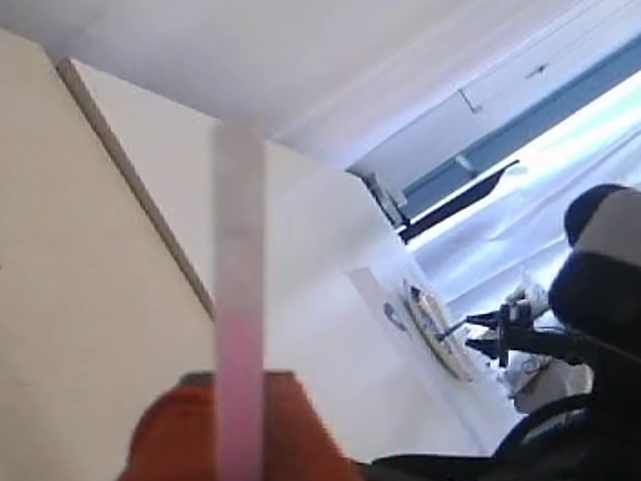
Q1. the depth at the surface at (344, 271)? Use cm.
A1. ~148.1 centimetres

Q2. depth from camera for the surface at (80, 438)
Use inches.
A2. ~22.9 inches

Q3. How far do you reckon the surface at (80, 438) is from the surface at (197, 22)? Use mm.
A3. ~655 millimetres

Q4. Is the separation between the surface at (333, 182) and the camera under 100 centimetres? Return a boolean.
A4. false

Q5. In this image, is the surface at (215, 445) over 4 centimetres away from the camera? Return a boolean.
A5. true

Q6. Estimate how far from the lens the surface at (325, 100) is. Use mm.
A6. ~1506 millimetres

